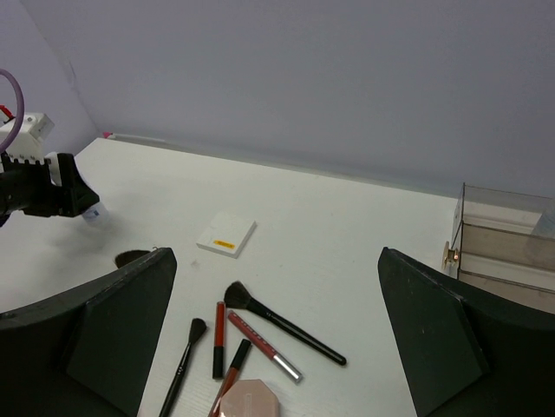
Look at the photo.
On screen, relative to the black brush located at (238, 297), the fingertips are higher.
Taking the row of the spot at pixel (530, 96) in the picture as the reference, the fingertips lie below it.
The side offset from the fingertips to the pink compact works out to 3cm to the left.
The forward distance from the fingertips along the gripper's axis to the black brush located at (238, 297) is 14cm.
